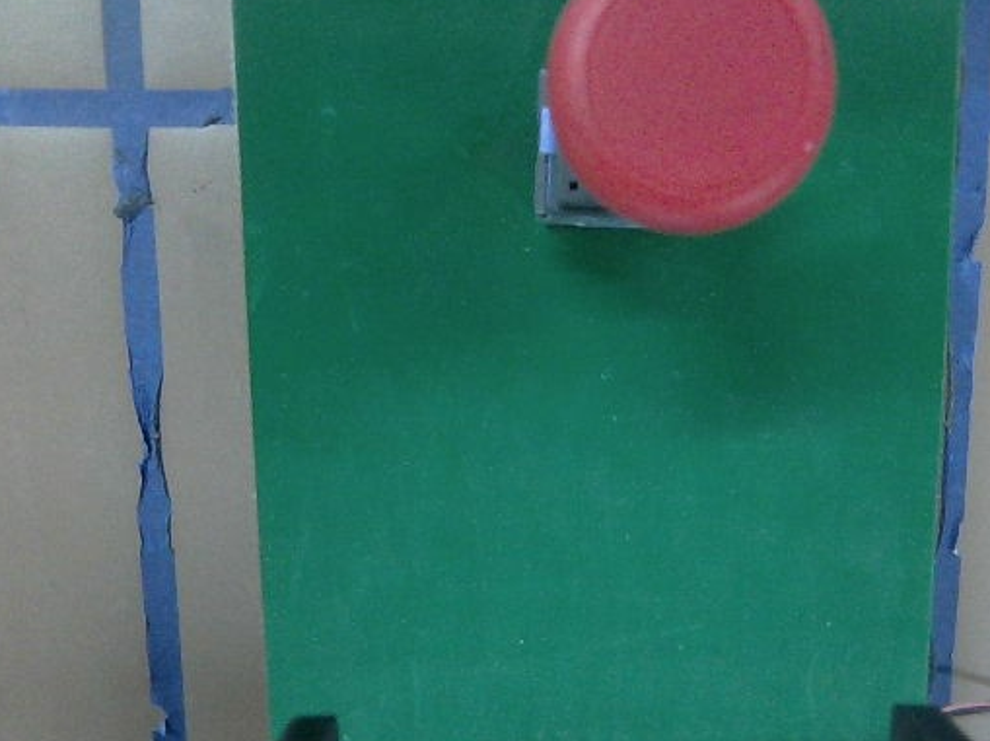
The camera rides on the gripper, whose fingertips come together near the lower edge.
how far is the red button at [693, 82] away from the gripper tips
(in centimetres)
11 centimetres.

